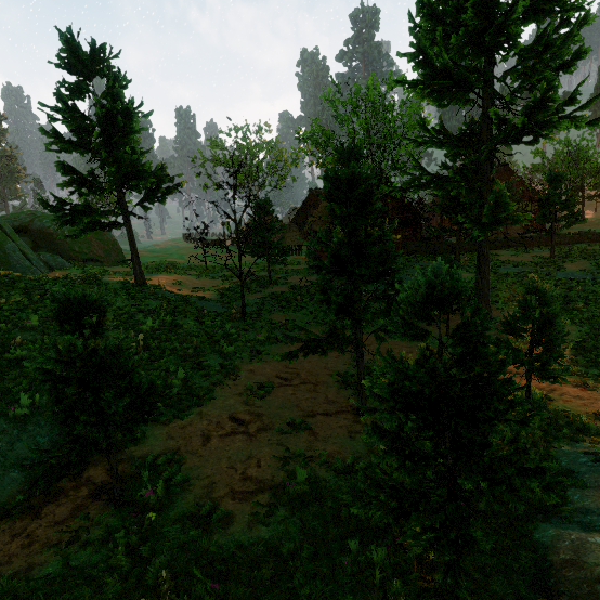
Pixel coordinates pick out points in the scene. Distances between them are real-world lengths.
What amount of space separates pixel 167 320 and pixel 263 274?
16.7 metres

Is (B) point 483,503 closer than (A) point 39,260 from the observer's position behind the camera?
Yes

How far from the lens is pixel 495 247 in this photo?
30342mm

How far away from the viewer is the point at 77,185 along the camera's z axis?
54.1 ft

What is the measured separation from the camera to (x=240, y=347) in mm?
13342

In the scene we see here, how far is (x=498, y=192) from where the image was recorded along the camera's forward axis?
1284 cm

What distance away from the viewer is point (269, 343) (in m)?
14.3

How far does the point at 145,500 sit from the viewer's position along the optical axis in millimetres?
5795

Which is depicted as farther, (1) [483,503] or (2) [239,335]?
(2) [239,335]

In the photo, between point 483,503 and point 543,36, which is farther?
point 543,36

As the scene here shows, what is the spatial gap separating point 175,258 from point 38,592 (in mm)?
39437

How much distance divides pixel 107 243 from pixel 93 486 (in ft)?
100

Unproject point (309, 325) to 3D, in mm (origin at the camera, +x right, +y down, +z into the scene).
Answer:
(438, 1233, 16966)

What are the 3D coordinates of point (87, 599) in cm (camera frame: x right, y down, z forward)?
(-237, 333, 399)

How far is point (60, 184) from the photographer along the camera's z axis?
16218 mm

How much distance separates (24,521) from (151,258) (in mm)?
39246

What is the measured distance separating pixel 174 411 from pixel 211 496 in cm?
356

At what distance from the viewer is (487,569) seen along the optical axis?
4.21 meters

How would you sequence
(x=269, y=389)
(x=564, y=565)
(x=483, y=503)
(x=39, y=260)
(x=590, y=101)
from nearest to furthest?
1. (x=564, y=565)
2. (x=483, y=503)
3. (x=269, y=389)
4. (x=590, y=101)
5. (x=39, y=260)

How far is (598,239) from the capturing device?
30.7 m

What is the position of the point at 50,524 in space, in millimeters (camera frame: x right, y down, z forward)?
(-3844, 3453, 5464)

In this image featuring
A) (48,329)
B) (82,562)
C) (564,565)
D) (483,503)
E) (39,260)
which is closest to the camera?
(564,565)

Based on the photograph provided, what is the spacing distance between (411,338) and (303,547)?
330cm
